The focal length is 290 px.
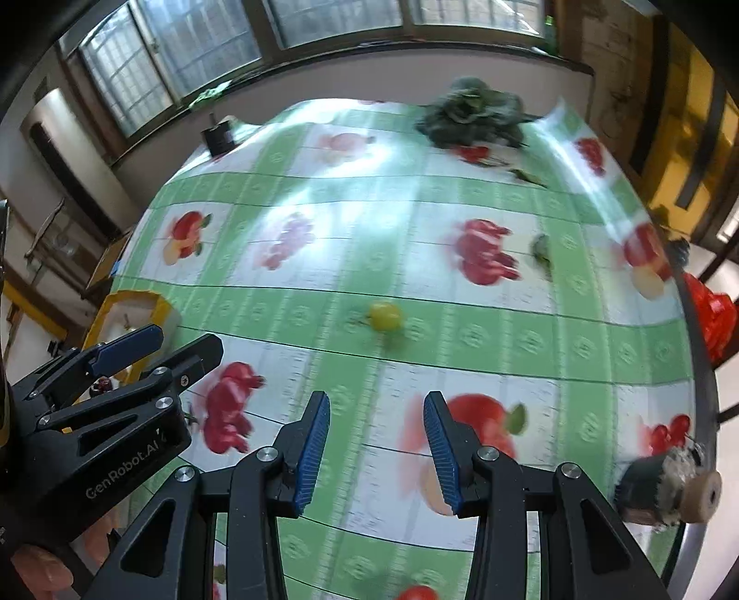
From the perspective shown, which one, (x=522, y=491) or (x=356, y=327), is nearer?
(x=522, y=491)

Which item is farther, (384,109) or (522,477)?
(384,109)

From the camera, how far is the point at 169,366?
104 mm

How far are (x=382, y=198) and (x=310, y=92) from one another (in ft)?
3.573

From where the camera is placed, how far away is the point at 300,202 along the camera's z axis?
1.126 ft

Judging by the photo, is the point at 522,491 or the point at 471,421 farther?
the point at 471,421

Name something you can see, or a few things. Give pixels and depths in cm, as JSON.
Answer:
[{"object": "small yellow-green fruit", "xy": [384, 316], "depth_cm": 22.3}, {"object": "yellow-rimmed tray", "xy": [164, 306], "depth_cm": 26.4}]

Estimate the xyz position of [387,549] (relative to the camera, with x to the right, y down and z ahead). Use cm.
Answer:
(1.1, 15.6, 15.5)

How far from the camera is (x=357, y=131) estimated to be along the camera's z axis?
394 mm

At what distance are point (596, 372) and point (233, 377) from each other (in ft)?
1.055

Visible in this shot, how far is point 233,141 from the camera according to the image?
408 mm

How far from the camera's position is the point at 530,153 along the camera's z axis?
13.03 inches

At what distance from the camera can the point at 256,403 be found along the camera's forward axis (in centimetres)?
22.5

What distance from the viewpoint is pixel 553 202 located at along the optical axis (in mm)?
275

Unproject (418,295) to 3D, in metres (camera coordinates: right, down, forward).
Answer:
(0.041, -0.028, 0.245)

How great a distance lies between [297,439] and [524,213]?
0.321 m

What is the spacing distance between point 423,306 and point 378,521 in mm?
175

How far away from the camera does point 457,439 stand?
3.33 inches
